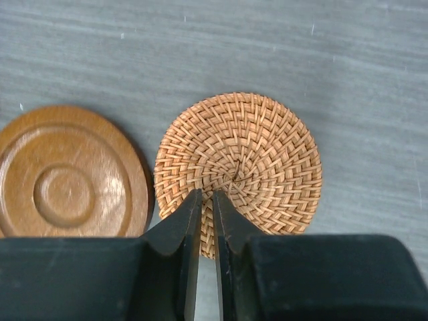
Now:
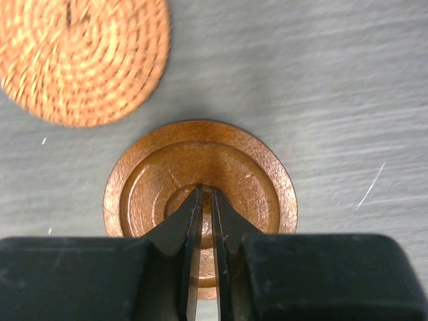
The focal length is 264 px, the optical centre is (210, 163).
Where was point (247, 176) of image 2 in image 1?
out of view
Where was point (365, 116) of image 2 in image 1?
out of view
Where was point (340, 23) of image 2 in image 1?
out of view
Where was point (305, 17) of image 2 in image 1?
out of view
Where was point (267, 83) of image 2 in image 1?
out of view
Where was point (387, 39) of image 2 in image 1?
out of view
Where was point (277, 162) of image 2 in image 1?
out of view
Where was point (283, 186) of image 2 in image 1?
out of view
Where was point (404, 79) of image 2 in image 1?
out of view
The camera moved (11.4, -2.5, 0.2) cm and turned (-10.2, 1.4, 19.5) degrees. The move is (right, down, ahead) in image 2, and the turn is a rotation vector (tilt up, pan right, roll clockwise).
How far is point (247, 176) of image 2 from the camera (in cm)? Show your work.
Same point in image 1: out of view, so can't triangulate
Depth ≈ 14.8 cm
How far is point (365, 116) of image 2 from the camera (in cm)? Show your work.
Same point in image 1: out of view, so can't triangulate
Depth ≈ 14.2 cm
